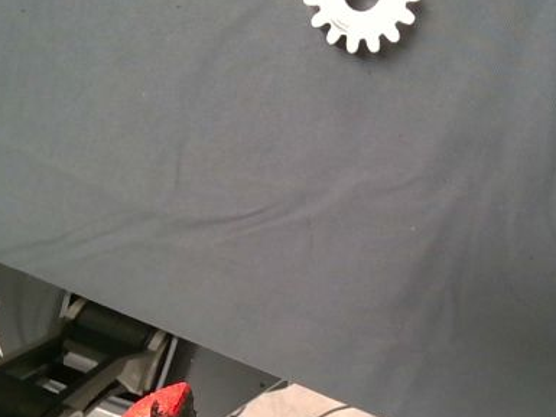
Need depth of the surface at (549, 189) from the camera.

Approximately 11.0 in

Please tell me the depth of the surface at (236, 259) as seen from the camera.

Approximately 12.5 in

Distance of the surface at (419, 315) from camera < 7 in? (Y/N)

N

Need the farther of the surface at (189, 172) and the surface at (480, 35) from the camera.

The surface at (189, 172)

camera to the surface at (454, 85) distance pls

Approximately 10.9 in

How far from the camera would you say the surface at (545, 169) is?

Approximately 11.0 in

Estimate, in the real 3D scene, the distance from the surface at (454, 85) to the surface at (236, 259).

Approximately 5.9 in

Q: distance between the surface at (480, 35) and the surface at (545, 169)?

Approximately 3.0 in

